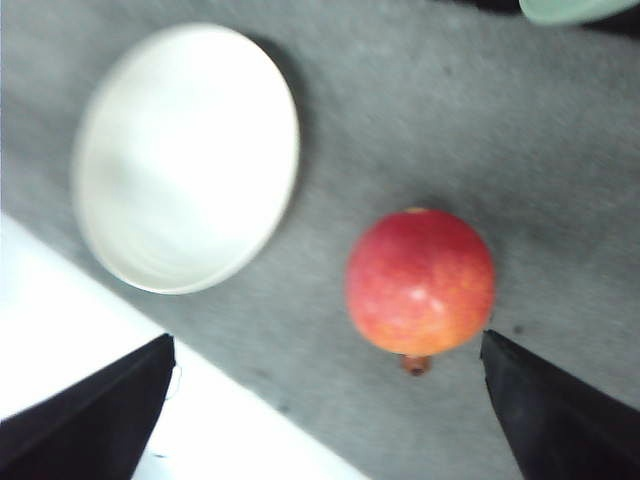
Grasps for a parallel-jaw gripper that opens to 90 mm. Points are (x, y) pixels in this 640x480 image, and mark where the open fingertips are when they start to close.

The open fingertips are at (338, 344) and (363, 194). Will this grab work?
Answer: No

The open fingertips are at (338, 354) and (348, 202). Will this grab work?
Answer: No

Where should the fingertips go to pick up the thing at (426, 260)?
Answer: [[416, 197], [418, 365]]

